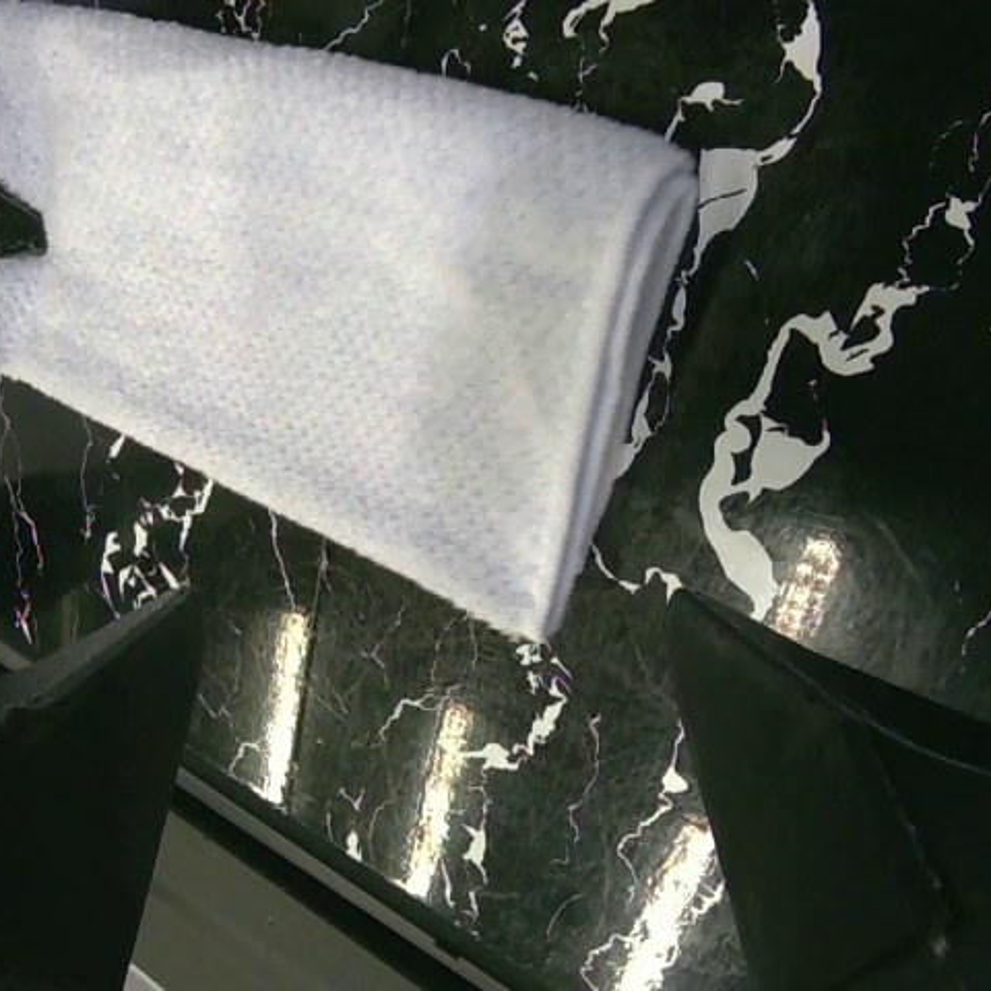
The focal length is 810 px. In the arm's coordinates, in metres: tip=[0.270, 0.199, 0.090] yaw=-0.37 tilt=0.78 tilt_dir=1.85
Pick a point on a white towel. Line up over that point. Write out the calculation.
White towel: at (362, 288)
Spot straight below the gripper: (559, 524)
Offset right in the image ≈ -0.057 m
Offset up in the image ≈ 0.056 m
Image right, in the arm's axes = (cos(yaw), sin(yaw)) = (cos(-0.37), sin(-0.37)) = (0.932, -0.362)
Image up, in the arm's axes = (-sin(yaw), cos(yaw)) = (0.362, 0.932)
Move = offset right * image right + offset up * image up = -0.057 * (0.932, -0.362) + 0.056 * (0.362, 0.932) = (-0.033, 0.073) m
Goal = tip + move = (0.270, 0.199) + (-0.033, 0.073) = (0.237, 0.272) m
Length of the move = sqrt((-0.033)^2 + 0.073^2) = 0.080 m
Lined up before moving (within 0.02 m)? 0.080 >= 0.02, so no
